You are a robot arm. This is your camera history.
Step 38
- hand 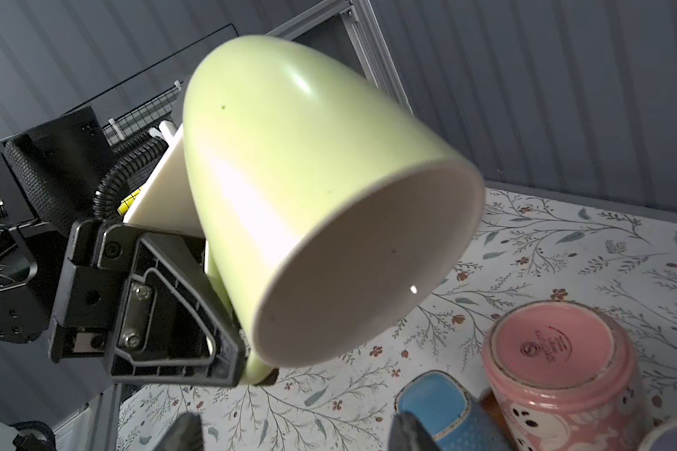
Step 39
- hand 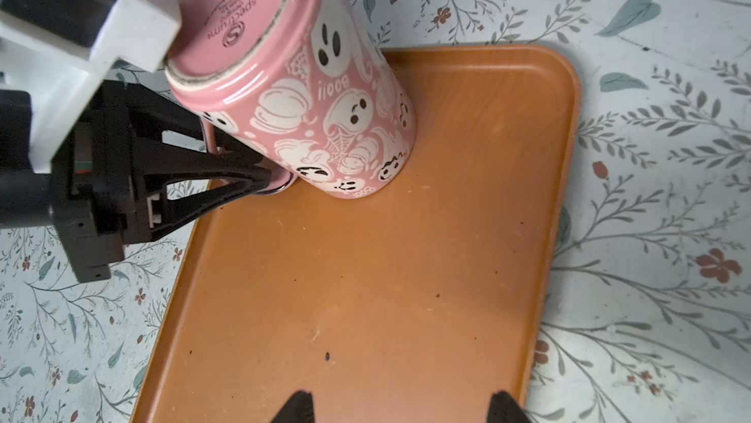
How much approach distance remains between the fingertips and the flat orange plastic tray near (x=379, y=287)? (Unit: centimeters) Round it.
Ignoring sideways offset, the flat orange plastic tray near (x=379, y=287) is ahead of the fingertips along the gripper's pointing direction by 11 cm.

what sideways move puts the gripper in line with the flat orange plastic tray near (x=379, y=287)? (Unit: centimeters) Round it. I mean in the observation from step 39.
The horizontal offset in the image from the tool tip to the flat orange plastic tray near (x=379, y=287) is 1 cm to the left.

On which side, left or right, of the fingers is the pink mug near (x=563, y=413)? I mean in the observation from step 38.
Compared with the jaws, the pink mug near (x=563, y=413) is off to the right.

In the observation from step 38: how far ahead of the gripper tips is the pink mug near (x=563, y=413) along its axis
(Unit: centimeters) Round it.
In the gripper's forward direction, the gap from the tips to the pink mug near (x=563, y=413) measures 9 cm.

